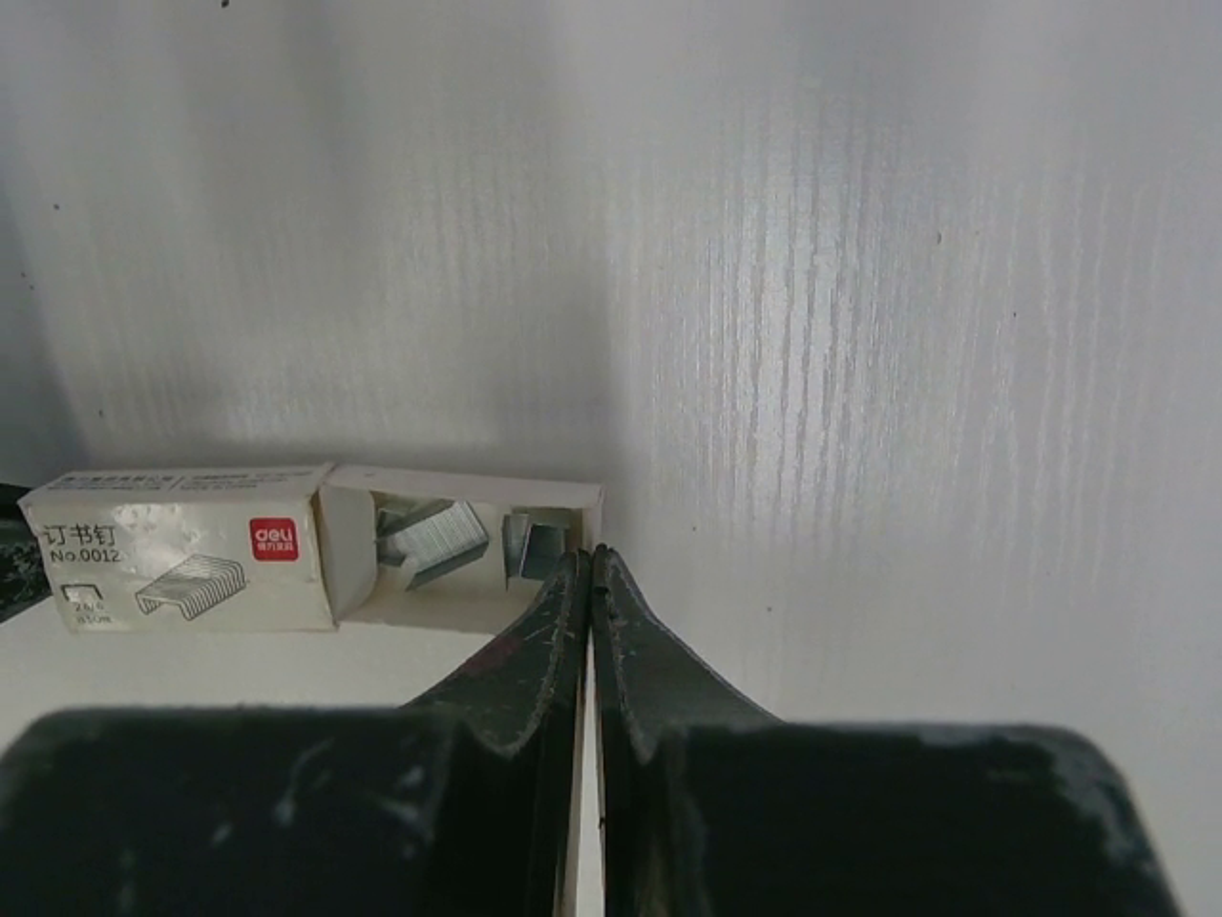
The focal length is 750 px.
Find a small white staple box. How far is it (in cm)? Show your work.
Pixel: (197, 549)
Edge pixels: (44, 556), (370, 545)
Span in the image = √((370 - 44)² + (556 - 545)²) = 326 px
Real span ≈ 6.0 cm
Depth = focal length × real span / span in the image = 750 × 6.0 / 326 = 13.8 cm
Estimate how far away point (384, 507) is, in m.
0.15
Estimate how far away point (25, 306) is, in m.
0.14
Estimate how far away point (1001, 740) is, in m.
0.03
